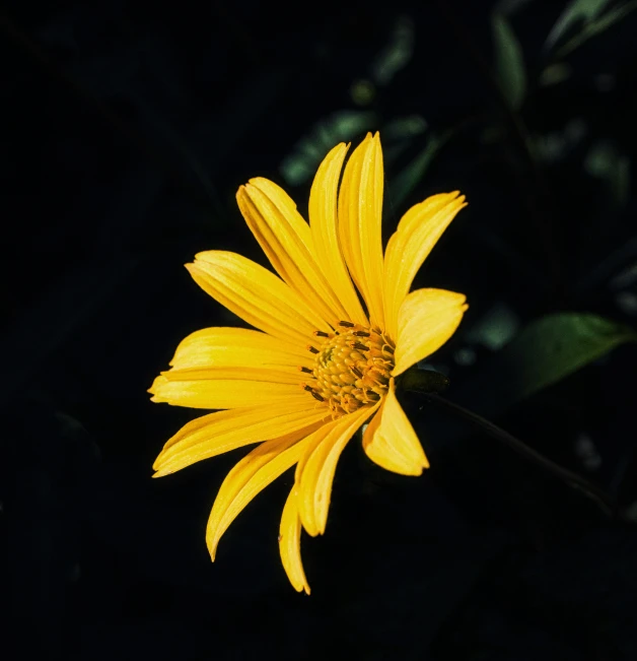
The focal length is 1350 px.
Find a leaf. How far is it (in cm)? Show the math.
Position in the image: (558, 349)
Endpoints: (494, 375), (626, 326)
Size in the image = sqrt((626 - 494)**2 + (375 - 326)**2) = 141 px
Real size ~ 2.2 cm
Depth = focal length * real size / size in the image = 1350 * 2.2 / 141 = 21.1 cm
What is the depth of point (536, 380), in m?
0.209
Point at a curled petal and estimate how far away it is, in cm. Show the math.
Position in the image: (414, 248)
Endpoints: (385, 329), (442, 193)
Size in the image = sqrt((442 - 385)**2 + (329 - 193)**2) = 147 px
Real size ~ 2.0 cm
Depth = focal length * real size / size in the image = 1350 * 2.0 / 147 = 18.4 cm
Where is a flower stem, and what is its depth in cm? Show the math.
Position in the image: (527, 454)
Endpoints: (420, 393), (617, 509)
Size in the image = sqrt((617 - 420)**2 + (509 - 393)**2) = 229 px
Real size ~ 3.3 cm
Depth = focal length * real size / size in the image = 1350 * 3.3 / 229 = 19.5 cm
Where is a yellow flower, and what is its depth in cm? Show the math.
Position in the image: (308, 345)
Endpoints: (211, 552), (377, 134)
Size in the image = sqrt((377 - 211)**2 + (552 - 134)**2) = 450 px
Real size ~ 6.8 cm
Depth = focal length * real size / size in the image = 1350 * 6.8 / 450 = 20.4 cm
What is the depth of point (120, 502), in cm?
24.6
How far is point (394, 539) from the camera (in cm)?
24.7
